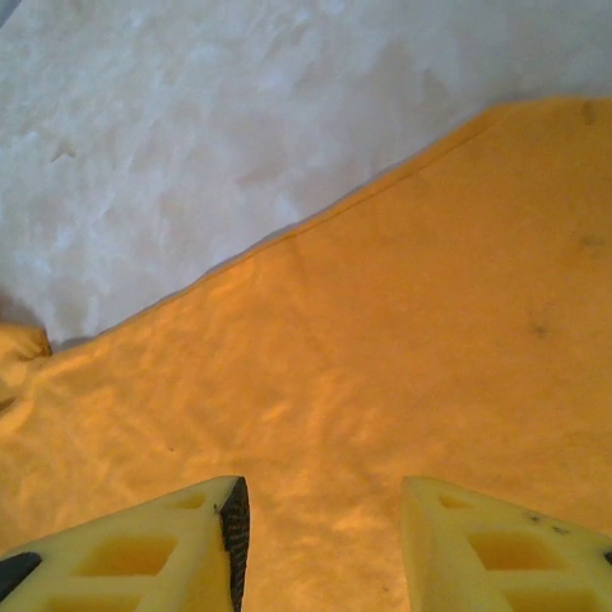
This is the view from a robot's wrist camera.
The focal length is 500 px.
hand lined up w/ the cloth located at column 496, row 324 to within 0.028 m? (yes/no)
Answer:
no
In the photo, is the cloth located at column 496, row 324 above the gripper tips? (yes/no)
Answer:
yes
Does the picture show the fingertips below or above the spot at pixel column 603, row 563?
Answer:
above
